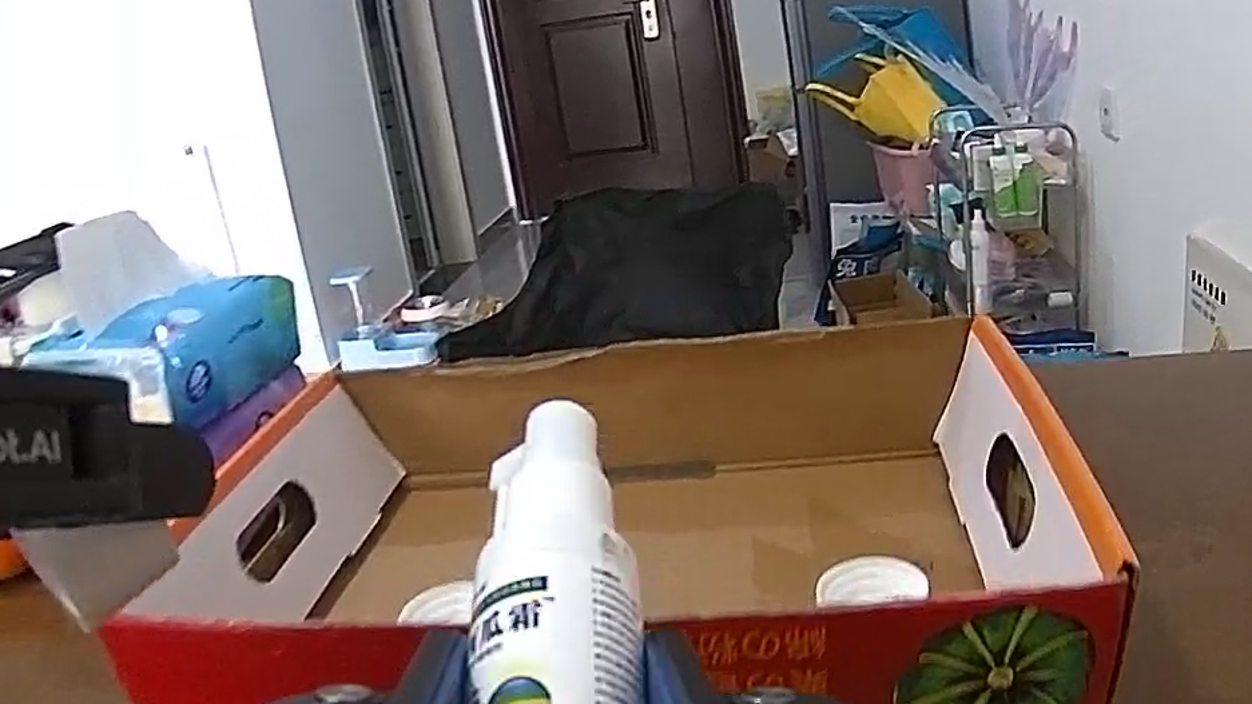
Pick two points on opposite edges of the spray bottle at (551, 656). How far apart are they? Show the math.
True size ~ 2.4 cm
Edge pixels: (468, 652), (642, 661)
Size in pixels = sqrt((642 - 468)**2 + (661 - 652)**2) = 174 px
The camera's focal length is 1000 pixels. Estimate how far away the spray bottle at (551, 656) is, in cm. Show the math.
Depth = focal length * true size / size in pixels = 1000 * 2.4 / 174 = 13.8 cm
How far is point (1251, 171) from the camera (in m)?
1.040
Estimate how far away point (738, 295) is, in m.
1.688
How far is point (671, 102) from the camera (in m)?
4.553
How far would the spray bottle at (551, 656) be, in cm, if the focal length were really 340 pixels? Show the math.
Depth = focal length * true size / size in pixels = 340 * 2.4 / 174 = 4.7 cm
